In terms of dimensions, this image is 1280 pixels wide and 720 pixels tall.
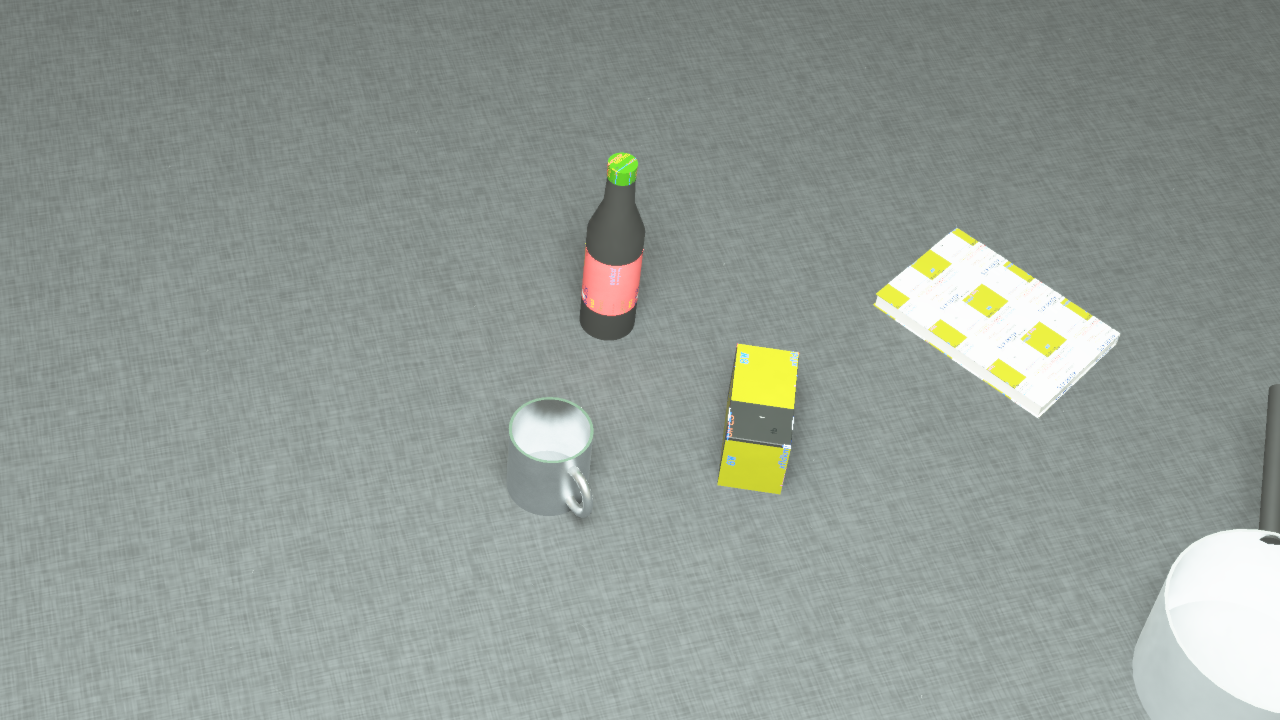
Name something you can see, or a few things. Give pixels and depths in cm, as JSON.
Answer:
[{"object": "book", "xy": [997, 321], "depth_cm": 202.6}, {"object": "box", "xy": [759, 419], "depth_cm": 182.8}]

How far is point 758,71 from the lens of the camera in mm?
2302

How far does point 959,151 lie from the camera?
223.4 centimetres

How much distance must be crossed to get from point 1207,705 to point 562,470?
626 millimetres

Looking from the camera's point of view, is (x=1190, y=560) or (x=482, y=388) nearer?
(x=1190, y=560)

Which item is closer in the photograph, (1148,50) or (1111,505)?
(1111,505)

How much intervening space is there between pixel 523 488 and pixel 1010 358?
55.9 centimetres

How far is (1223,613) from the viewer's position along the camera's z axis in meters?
1.811

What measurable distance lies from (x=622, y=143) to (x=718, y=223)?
16.7 centimetres

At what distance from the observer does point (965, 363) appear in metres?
2.000

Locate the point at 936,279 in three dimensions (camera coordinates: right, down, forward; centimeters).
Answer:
(33.0, -9.0, 206.1)

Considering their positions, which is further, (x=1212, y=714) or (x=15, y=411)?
(x=15, y=411)

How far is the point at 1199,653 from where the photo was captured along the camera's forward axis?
1778 millimetres

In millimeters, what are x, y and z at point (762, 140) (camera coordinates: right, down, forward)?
(147, -263, 2218)

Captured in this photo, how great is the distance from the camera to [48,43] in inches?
87.75

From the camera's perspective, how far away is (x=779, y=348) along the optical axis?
1999mm

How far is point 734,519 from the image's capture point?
1.843 m

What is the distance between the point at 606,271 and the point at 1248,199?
0.831 meters
